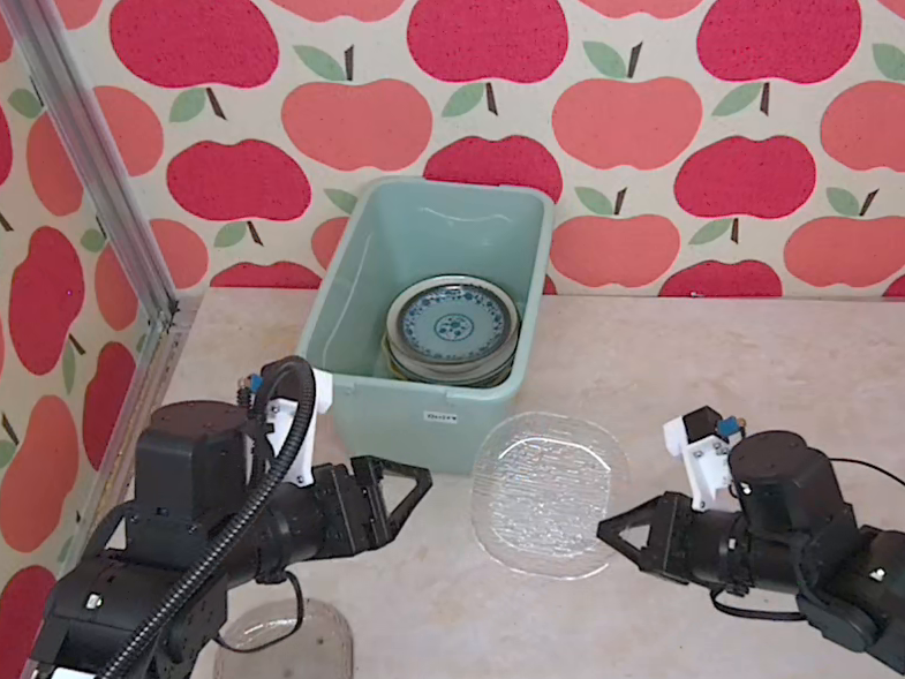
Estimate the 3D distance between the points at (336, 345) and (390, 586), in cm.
28.6
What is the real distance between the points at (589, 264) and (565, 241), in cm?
6.1
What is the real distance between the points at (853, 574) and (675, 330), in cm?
66.8
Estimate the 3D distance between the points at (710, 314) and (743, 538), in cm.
63.1
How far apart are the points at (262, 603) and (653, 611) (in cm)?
42.9
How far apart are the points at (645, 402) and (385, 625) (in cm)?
44.3
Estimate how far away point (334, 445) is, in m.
1.05
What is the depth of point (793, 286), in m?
1.26
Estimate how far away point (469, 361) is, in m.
1.08
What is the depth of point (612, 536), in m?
0.74
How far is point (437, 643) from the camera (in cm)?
91.7
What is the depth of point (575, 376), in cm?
115.4
